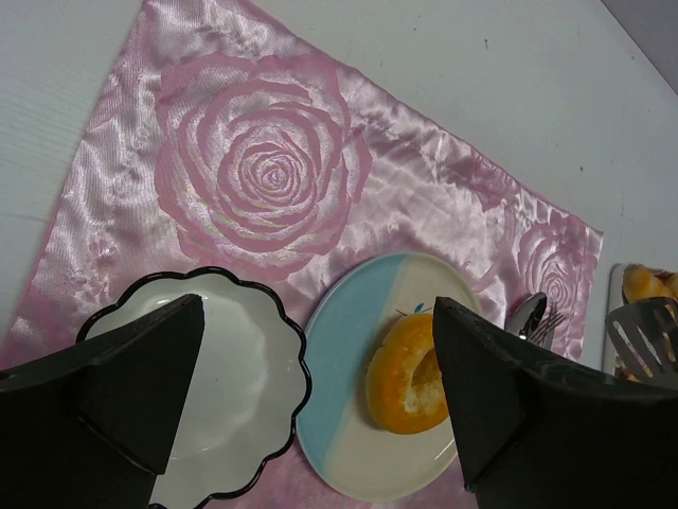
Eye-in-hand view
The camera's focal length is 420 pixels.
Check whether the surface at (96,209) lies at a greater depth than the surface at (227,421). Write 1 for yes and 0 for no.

0

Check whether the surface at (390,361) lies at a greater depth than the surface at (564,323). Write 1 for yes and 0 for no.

0

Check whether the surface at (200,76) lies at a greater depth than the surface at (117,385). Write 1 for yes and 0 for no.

1

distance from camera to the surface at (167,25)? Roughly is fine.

26cm.

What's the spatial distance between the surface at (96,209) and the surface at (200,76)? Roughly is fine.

11cm.

